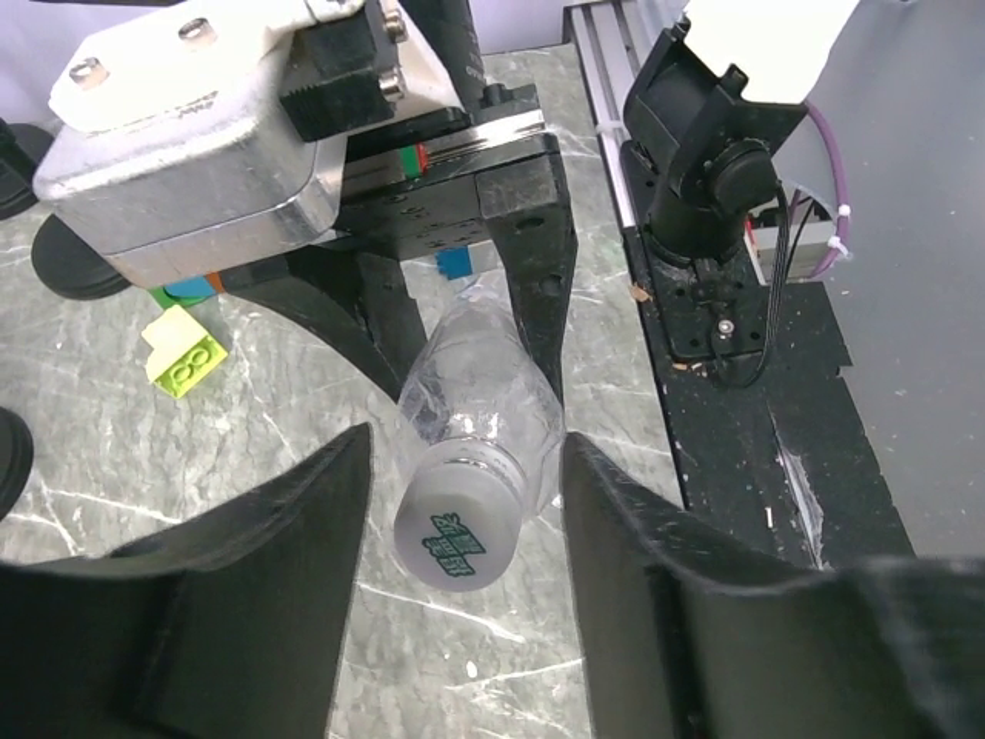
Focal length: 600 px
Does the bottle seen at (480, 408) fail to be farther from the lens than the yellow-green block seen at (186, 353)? yes
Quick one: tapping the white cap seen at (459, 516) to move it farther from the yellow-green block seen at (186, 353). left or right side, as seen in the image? left
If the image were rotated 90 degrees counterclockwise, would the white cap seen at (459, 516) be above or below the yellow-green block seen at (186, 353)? above
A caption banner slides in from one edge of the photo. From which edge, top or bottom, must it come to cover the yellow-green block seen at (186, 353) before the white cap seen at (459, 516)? top
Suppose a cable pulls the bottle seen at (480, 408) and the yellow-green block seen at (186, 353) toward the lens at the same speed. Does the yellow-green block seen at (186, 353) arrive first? no
